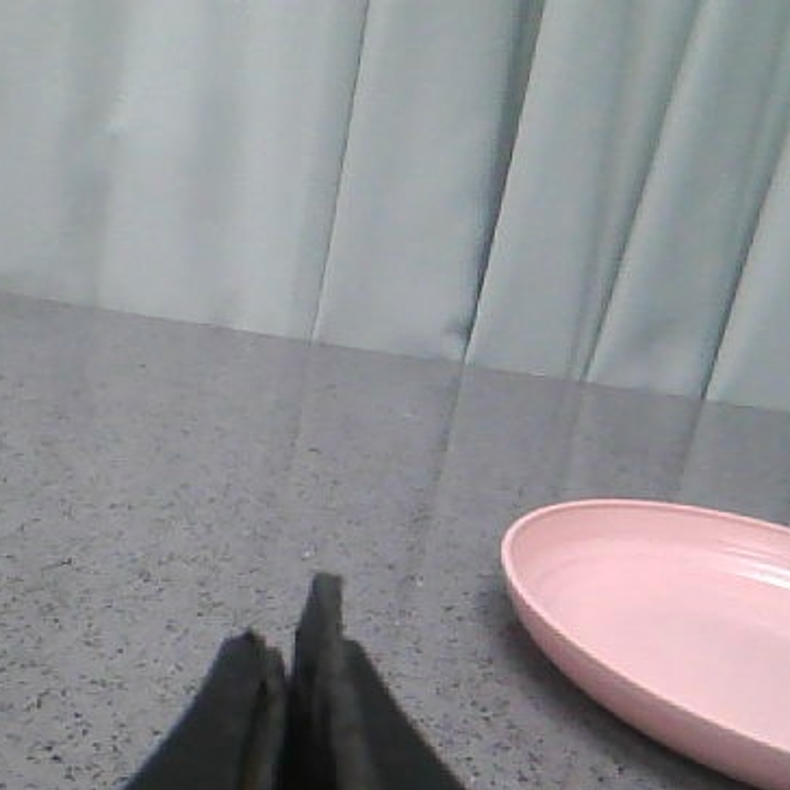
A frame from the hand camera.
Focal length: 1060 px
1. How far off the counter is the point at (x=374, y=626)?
Its height is 0 mm.
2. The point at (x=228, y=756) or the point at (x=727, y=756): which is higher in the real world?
It's the point at (x=228, y=756).
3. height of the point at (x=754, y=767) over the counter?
It's 16 mm up.
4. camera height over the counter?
The camera is at 166 mm.
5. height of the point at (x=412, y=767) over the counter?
Its height is 115 mm.
